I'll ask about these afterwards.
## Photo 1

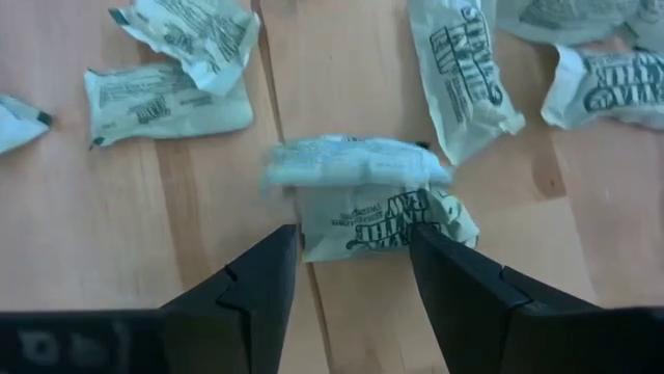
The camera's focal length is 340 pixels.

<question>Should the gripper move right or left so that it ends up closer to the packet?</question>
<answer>Right</answer>
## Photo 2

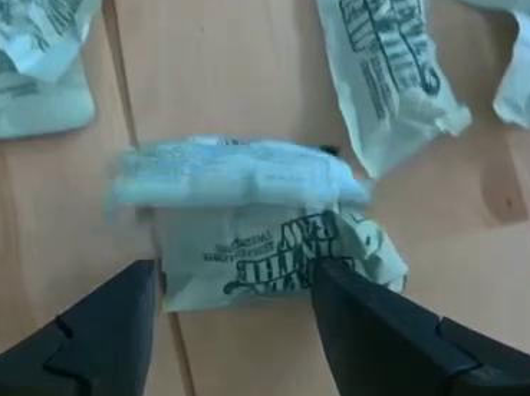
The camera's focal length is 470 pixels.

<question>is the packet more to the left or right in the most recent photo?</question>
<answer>Right</answer>
